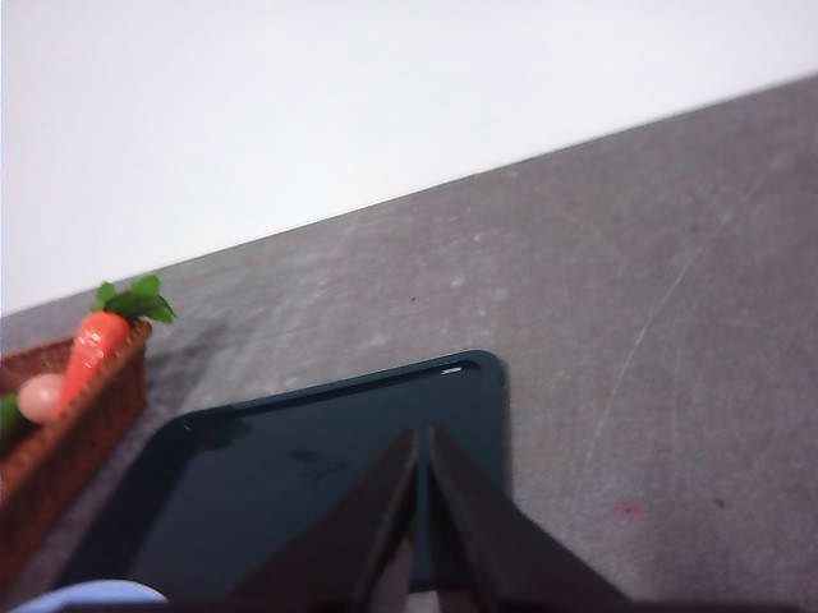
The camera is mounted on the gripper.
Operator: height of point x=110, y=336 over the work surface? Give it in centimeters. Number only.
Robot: 7.2
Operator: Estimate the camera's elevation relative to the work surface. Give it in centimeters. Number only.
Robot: 22.4
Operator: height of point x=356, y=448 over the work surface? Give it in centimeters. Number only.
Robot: 0.0
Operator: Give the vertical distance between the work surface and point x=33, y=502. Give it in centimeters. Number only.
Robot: 3.3
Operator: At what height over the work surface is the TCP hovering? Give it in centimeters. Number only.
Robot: 14.2
